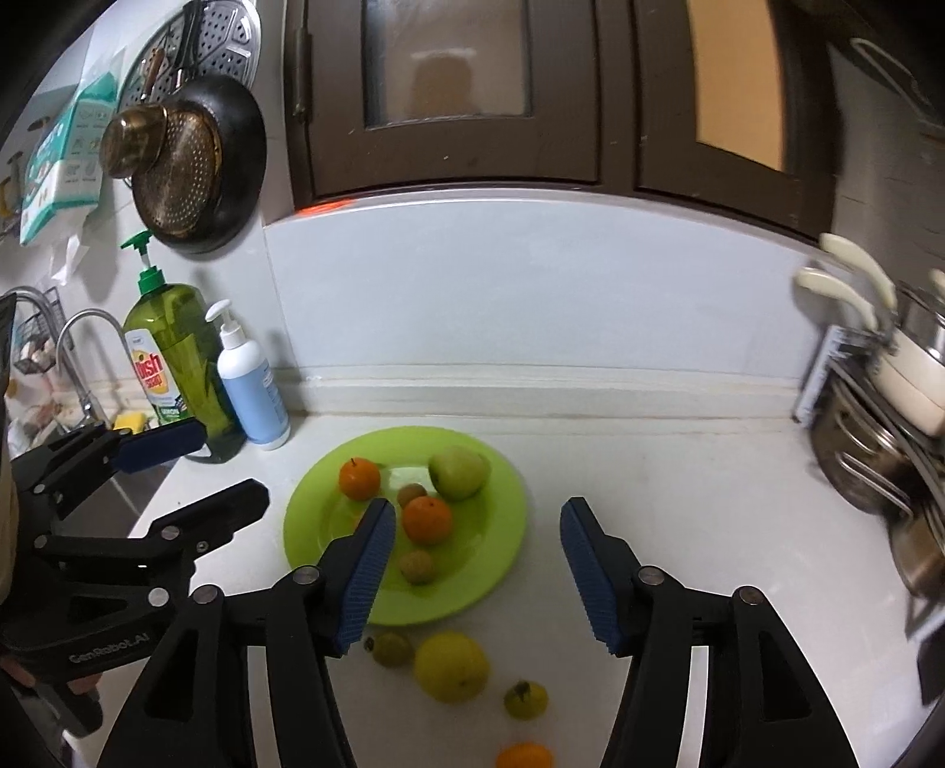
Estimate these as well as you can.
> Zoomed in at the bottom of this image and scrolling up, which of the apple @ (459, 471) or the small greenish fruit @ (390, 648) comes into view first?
The small greenish fruit
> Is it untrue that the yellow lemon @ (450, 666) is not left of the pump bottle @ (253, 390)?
No
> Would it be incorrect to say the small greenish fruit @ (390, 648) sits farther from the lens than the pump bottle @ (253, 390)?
Yes
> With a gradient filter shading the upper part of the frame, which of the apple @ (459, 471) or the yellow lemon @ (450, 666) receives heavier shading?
The apple
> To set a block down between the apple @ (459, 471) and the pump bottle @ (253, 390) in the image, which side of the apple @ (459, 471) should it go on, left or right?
Left
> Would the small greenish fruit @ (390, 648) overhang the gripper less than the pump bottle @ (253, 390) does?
Yes
